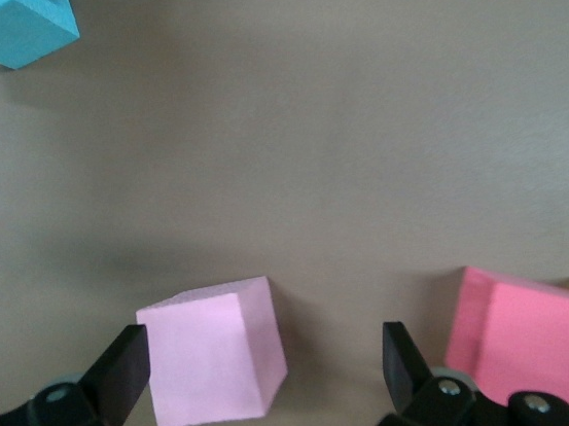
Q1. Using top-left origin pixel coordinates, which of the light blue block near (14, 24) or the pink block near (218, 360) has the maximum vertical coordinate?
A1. the pink block

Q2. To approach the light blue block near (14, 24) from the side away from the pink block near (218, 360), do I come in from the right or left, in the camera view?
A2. left

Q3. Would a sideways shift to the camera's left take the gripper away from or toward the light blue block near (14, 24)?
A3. toward

